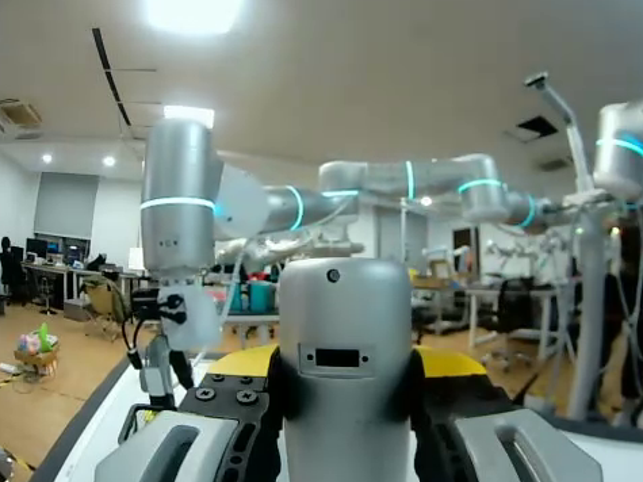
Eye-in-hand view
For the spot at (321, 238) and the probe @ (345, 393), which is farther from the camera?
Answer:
The spot at (321, 238)
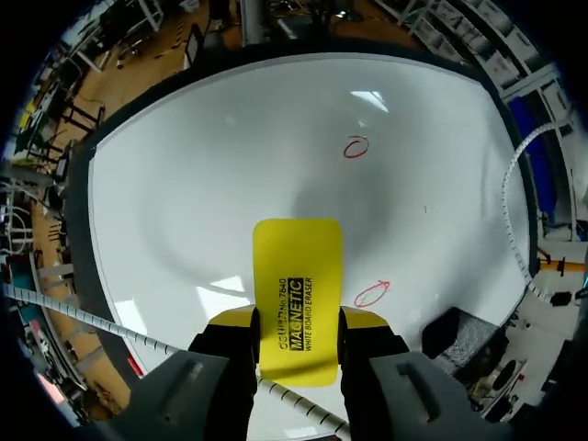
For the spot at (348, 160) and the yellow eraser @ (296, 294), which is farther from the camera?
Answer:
The spot at (348, 160)
